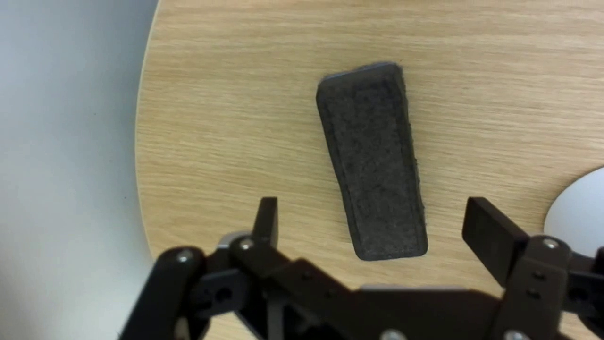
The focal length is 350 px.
the spot at (54, 39) to the spot at (572, 186) straight line (centimeters)	38
camera depth of the spot at (242, 278) (centimeters)	11
depth to the spot at (303, 30) (centimeters)	21
nearer the camera, the spot at (54, 39) or the spot at (572, 186)	spot at (572, 186)
nearer of the spot at (22, 201) and the spot at (230, 105)	spot at (230, 105)
the spot at (543, 225) depth (centimeters)	23
dist the spot at (230, 105) to the spot at (543, 225) (centimeters)	23
the spot at (303, 30) → the spot at (242, 278) length (centimeters)	15
